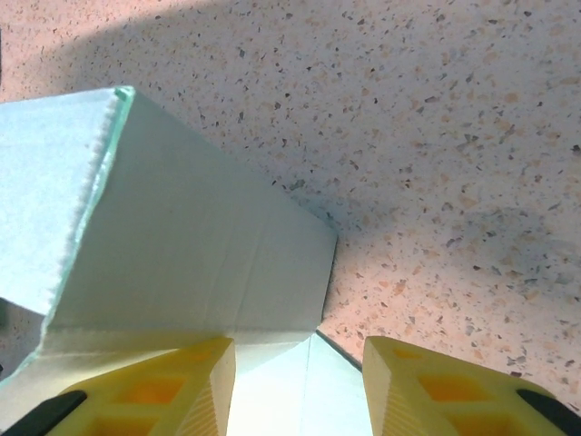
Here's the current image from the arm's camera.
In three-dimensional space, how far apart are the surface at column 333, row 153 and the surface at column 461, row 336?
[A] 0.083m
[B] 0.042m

[A] 0.083m

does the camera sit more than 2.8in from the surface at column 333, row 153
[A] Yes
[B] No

[A] Yes

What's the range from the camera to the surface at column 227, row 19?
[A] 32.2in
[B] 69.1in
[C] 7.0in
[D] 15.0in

[C] 7.0in

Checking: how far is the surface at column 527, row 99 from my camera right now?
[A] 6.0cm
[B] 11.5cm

[B] 11.5cm

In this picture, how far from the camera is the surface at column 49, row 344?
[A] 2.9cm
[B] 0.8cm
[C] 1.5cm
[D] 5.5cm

[D] 5.5cm

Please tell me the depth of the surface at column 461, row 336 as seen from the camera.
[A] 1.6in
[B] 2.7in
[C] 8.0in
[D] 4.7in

[D] 4.7in

